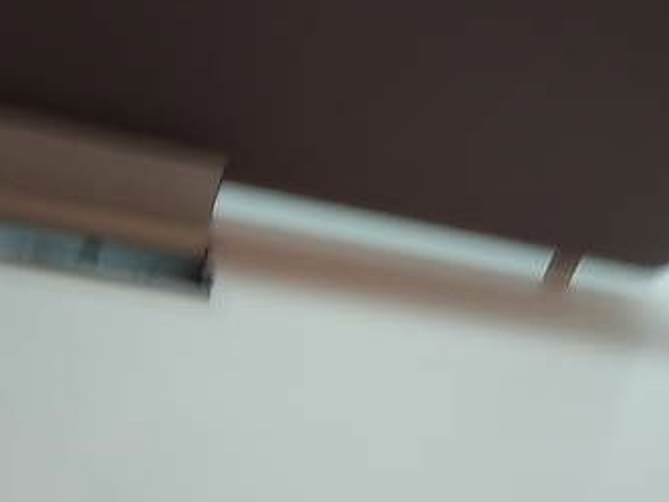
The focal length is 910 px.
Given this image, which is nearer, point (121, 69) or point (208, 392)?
point (208, 392)

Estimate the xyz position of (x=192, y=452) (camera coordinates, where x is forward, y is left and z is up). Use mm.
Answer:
(460, 72, -102)

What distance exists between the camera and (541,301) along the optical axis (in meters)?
0.756

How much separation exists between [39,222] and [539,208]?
394mm

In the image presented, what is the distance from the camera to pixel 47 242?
61.4 centimetres

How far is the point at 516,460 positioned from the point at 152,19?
38.1cm

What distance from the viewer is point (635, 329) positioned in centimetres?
75.6

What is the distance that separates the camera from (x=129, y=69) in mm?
655

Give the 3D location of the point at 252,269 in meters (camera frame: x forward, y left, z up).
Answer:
(0.665, 0.059, -0.013)

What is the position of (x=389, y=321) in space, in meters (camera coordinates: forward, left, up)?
(0.647, -0.039, -0.050)

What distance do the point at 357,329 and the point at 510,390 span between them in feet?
0.363

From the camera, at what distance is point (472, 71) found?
68.9cm

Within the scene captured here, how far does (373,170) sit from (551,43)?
163 millimetres

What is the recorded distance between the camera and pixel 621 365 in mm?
684

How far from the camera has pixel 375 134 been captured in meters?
0.706

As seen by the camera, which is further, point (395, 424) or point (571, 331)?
point (571, 331)

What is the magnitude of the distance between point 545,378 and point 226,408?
0.246m

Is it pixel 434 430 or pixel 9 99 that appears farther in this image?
pixel 9 99

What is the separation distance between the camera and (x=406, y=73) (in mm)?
683

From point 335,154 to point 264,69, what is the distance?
8.7 cm

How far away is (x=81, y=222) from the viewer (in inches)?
25.64

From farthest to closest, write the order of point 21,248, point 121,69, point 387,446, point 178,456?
point 121,69 > point 21,248 > point 387,446 > point 178,456

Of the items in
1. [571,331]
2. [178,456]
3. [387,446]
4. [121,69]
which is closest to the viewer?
[178,456]
